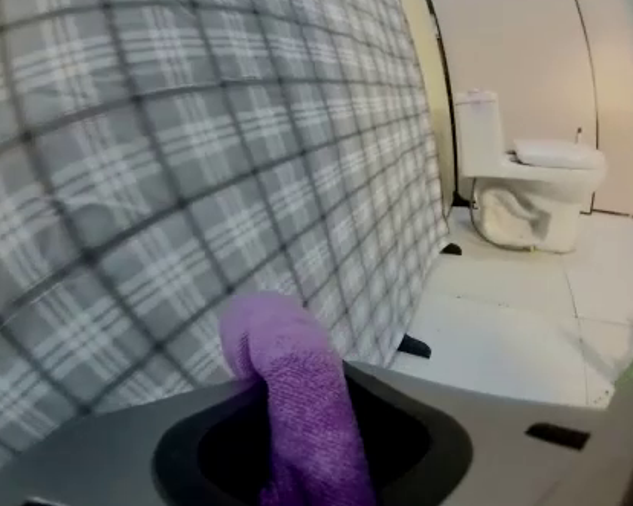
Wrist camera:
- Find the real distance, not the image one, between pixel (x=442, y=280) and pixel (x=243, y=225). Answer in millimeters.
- It's about 896 mm.
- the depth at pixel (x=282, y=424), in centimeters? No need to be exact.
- Roughly 7 cm from the viewpoint.
